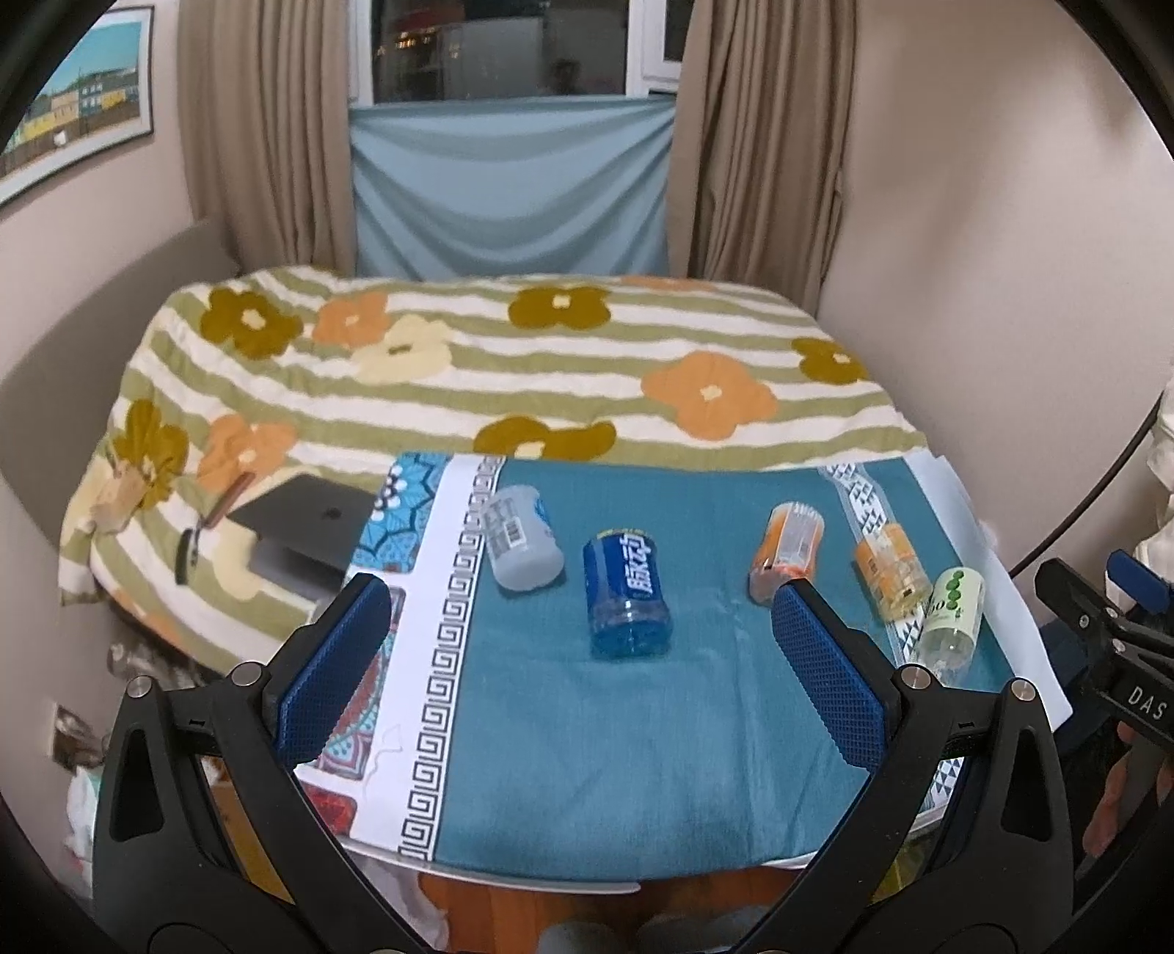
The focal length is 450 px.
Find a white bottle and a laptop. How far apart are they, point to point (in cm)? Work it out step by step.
White bottle: pixel (527, 561), depth ~ 35.2 cm
Laptop: pixel (307, 525), depth ~ 55.6 cm
Difference in the image plane ~ 35.2 cm
Depth difference = 55.6 - 35.2 = 20.4 cm
Total distance = sqrt(difference in the image plane**2 + depth difference**2) = sqrt(35.2**2 + 20.4**2) = 40.7 cm
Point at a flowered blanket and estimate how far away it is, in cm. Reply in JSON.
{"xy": [283, 372], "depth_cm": 90.2}
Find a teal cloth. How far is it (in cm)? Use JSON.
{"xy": [695, 759], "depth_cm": 27.4}
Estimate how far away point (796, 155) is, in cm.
115.2
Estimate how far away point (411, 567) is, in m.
0.393
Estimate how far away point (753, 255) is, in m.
1.394
